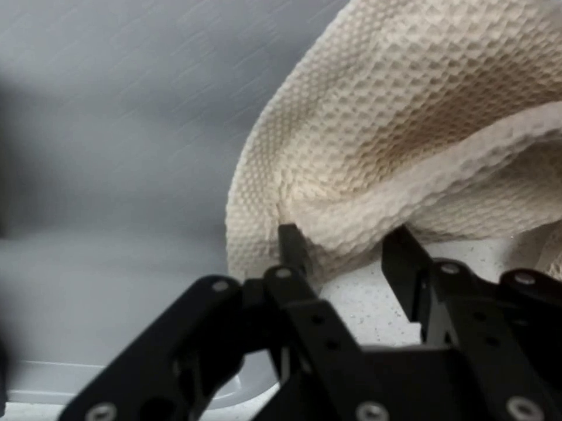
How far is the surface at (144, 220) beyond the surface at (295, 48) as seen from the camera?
approximately 1.6in
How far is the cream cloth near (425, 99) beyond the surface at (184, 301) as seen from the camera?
approximately 1.5in
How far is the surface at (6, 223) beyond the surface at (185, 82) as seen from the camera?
approximately 1.2in
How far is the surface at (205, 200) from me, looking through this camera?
approximately 7.7in
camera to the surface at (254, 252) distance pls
approximately 6.7in
